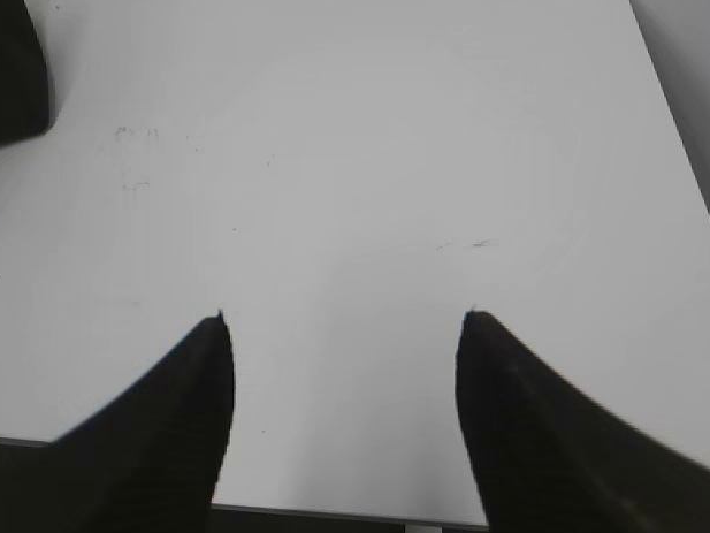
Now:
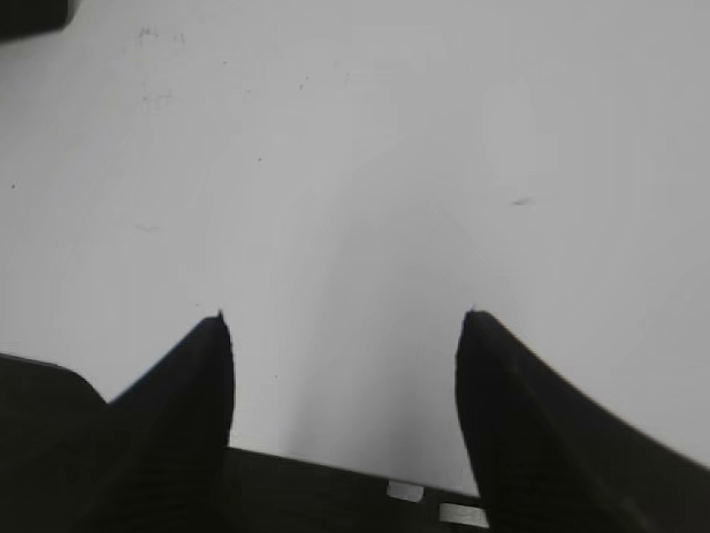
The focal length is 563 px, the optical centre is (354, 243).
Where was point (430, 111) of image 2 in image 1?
[391, 171]
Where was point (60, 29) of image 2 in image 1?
[41, 134]
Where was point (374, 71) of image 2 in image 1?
[336, 143]
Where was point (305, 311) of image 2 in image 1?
[293, 365]
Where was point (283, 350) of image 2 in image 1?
[275, 405]
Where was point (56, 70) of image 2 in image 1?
[38, 170]
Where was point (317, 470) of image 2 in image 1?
[320, 523]
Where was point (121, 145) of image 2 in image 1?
[103, 230]
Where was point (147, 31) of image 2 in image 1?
[123, 129]
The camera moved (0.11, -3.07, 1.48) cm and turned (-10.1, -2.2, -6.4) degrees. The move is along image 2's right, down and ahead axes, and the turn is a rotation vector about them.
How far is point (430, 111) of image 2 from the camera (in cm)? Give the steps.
Match in image 1: (391, 171)
Lens distortion: small
Without the rotation = (391, 171) rotated by (10.1, 2.2, 6.4) degrees = (428, 73)
Shift in y = 73 − 111 = -38 px
Pixels from centre = 73 − 243 = -170 px
Depth = (focal length × move down − pixels from centre × move ahead) / shift = (563 × (-3.07) − (-170) × 1.48) / (-38) = (-1728.41 − (-251.6)) / (-38) = -1476.81 / (-38) = 38.9 cm
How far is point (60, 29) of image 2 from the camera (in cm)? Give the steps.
Match in image 1: (41, 134)
Lens distortion: small
Without the rotation = (41, 134) rotated by (10.1, 2.2, 6.4) degrees = (72, -5)
Shift in y = -5 − 29 = -34 px
Pixels from centre = -5 − 243 = -248 px
Depth = (focal length × move down − pixels from centre × move ahead) / shift = (563 × (-3.07) − (-248) × 1.48) / (-34) = (-1728.41 − (-367.04)) / (-34) = -1361.37 / (-34) = 40.0 cm
